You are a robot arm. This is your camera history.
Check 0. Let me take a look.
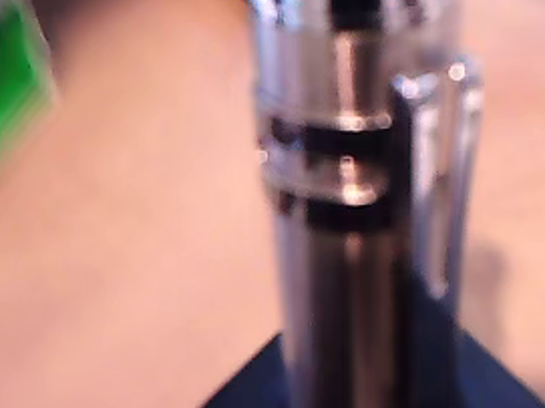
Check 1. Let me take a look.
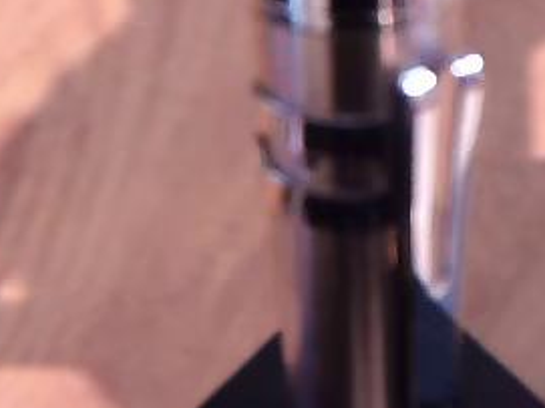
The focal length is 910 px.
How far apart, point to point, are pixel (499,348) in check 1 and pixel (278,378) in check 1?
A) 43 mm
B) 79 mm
B
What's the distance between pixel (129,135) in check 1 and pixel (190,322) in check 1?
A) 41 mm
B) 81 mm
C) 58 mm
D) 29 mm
A
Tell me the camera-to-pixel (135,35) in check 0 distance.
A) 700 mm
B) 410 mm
B
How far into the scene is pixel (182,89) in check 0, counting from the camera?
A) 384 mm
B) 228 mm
A
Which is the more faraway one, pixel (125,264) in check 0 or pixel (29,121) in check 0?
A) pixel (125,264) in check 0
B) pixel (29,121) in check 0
B
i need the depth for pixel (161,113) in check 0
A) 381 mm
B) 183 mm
A
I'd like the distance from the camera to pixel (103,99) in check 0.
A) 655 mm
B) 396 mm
B
